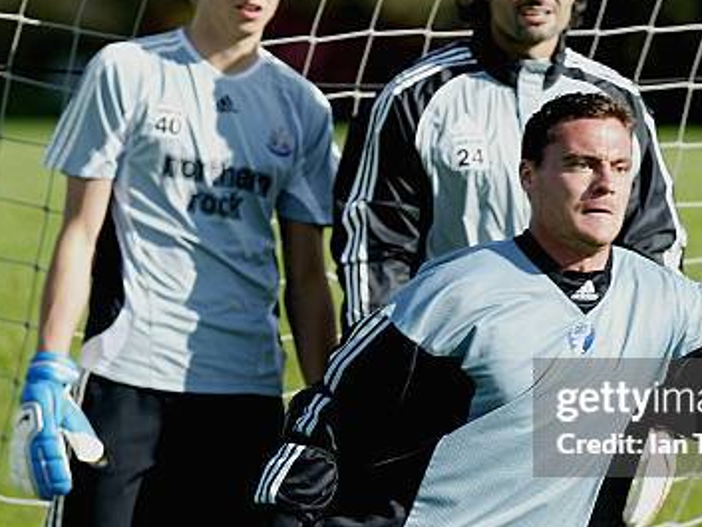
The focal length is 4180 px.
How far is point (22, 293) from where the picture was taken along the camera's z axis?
21.8 meters

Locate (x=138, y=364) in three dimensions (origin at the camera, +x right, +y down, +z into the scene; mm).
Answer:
(-486, 232, 9548)

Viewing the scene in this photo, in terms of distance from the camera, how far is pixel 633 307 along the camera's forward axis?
7.94m

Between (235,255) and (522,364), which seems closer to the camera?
(522,364)

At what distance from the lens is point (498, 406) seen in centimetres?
769

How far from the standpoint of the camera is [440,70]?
974cm

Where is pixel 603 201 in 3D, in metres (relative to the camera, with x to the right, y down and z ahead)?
(0.46, -0.11, 7.67)

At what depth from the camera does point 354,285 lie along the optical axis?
9.50m

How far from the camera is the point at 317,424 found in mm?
7622

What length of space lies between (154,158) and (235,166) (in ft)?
0.66

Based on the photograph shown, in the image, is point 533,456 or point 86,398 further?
point 86,398

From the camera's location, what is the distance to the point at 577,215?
7674mm

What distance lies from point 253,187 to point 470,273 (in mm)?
2003

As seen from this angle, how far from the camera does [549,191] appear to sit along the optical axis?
25.4 feet

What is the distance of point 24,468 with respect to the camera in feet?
30.3

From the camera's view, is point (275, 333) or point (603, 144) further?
point (275, 333)

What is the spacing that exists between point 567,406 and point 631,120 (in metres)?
0.60

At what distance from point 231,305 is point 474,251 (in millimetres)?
1865

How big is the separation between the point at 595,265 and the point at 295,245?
7.36 ft

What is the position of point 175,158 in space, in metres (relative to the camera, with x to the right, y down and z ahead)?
(-0.40, -0.24, 9.58)

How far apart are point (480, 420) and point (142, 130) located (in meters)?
2.11
